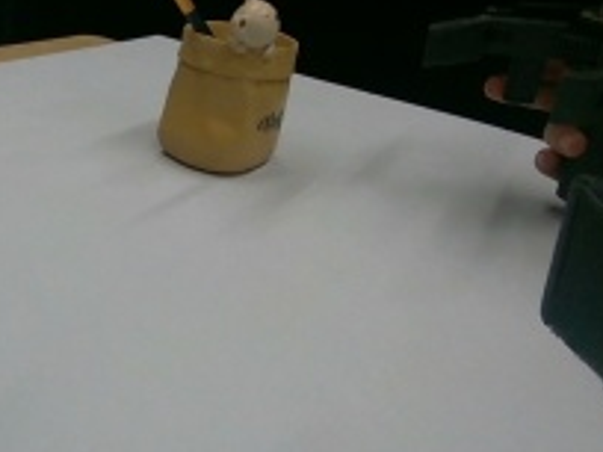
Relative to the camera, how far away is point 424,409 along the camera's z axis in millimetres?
242

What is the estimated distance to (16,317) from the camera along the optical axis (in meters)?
0.227

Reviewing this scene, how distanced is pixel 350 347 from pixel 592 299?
186 mm

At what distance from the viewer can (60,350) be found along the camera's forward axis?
0.718 feet

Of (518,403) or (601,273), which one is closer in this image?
(601,273)

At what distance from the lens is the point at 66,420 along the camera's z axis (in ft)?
0.626

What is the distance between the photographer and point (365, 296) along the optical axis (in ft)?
0.995

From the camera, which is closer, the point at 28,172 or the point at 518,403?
the point at 518,403

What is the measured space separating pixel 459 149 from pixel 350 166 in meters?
0.137

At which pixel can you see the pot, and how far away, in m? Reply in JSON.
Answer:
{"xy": [226, 98], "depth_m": 0.373}

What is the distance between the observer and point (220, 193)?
370mm

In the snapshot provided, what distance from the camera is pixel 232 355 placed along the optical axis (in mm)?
241

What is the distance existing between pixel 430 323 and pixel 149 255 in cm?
12.9

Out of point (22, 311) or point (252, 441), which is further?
point (22, 311)

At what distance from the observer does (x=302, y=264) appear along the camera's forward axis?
0.318 meters

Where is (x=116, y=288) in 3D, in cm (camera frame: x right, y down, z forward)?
(-7.8, 2.6, 26.1)

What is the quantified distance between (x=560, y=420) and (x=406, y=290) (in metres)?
0.087

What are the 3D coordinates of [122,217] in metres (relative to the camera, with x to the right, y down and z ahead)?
(-0.091, -0.005, 0.318)
